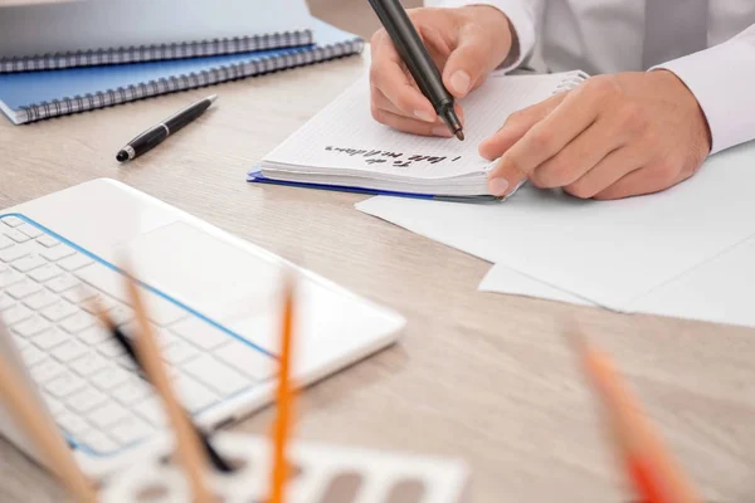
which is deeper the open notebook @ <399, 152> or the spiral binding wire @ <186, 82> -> the spiral binding wire
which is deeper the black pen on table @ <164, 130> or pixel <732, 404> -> the black pen on table @ <164, 130>
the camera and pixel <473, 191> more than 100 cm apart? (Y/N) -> N
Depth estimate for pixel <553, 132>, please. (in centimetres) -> ~79.7 cm
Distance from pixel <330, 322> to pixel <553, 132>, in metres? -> ~0.201 m
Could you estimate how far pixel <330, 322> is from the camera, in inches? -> ~26.7 in
